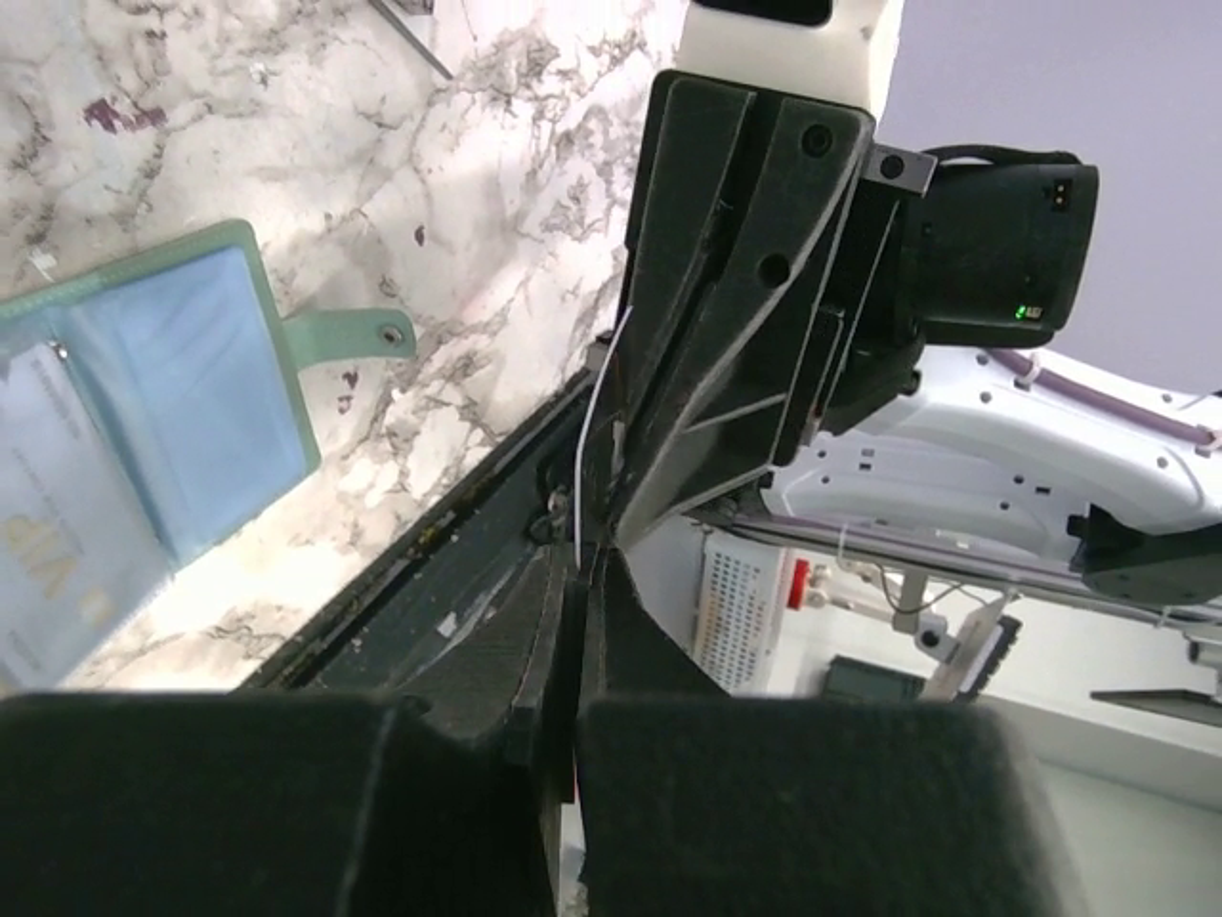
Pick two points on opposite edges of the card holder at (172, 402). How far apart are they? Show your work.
Physical span ≈ 10.2 cm
Edges: (31, 294), (230, 536)
Apparent span = sqrt((230 - 31)^2 + (536 - 294)^2) = 313 px
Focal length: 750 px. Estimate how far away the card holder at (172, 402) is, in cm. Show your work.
Distance = focal length * physical span / apparent span = 750 * 10.2 / 313 = 24.4 cm
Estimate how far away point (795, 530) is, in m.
0.875
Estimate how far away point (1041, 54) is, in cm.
61.1
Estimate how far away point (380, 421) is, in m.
0.357
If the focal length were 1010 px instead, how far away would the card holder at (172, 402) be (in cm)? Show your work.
Distance = focal length * physical span / apparent span = 1010 * 10.2 / 313 = 32.9 cm
